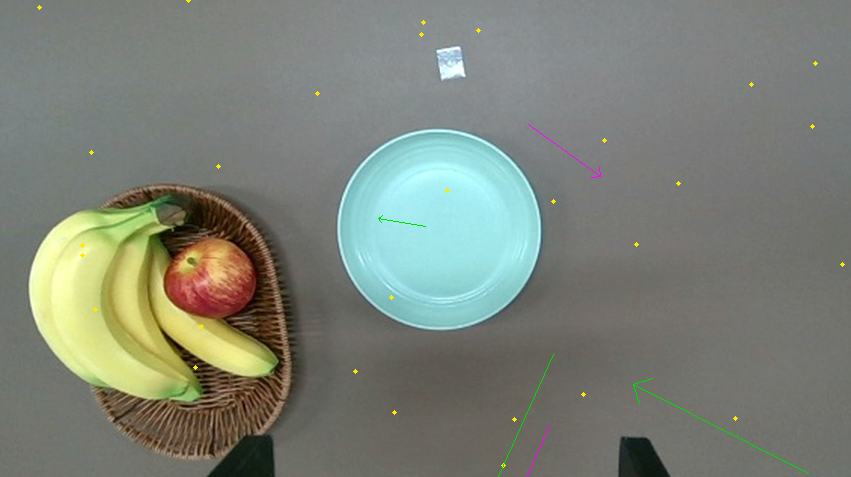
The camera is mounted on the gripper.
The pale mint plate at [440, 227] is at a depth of 590 millimeters.
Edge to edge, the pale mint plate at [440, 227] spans 199 millimeters.
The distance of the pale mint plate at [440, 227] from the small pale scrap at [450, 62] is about 164 millimeters.
